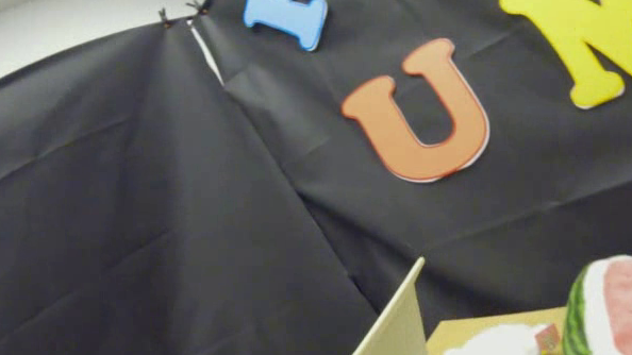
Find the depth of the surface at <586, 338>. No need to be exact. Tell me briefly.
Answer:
Estimated at 11 in.
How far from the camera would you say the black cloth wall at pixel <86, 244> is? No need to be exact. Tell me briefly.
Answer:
The camera is 30 in from the black cloth wall at pixel <86, 244>.
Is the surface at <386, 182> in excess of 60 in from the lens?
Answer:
No.
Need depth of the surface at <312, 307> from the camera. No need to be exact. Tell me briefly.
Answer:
I'd estimate 36 in.
